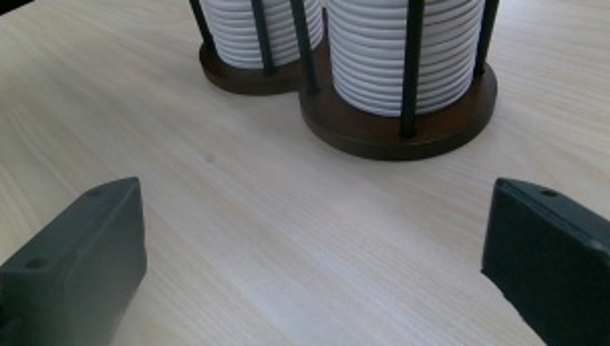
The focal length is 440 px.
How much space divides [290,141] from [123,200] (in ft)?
0.53

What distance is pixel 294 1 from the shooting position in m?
0.21

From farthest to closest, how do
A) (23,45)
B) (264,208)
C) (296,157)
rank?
(23,45), (296,157), (264,208)

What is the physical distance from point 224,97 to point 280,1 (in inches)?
2.77

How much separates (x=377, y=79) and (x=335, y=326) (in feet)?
0.38

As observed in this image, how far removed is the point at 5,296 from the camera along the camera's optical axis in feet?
0.20

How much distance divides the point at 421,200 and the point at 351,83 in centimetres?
7.1

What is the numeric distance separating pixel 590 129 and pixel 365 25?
0.12 meters

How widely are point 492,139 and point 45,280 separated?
0.21 meters

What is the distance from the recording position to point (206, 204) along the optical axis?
217 millimetres

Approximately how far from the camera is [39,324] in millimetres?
62

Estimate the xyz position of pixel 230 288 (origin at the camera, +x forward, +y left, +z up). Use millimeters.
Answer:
(181, 31, -48)

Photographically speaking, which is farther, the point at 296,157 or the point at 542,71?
the point at 542,71

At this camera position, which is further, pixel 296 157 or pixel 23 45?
pixel 23 45

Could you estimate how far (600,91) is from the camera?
0.783 feet

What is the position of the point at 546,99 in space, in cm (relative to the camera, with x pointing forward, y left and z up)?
(23.9, -12.7, 3.9)

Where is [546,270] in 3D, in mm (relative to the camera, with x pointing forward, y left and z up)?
(82, -43, -18)

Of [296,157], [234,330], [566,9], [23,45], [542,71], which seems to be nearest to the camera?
[234,330]

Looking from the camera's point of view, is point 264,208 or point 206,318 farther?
point 264,208

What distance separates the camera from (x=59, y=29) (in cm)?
41.3

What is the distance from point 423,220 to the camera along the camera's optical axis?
193 mm

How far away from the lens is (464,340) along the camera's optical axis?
0.15 metres

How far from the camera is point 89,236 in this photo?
0.07 m
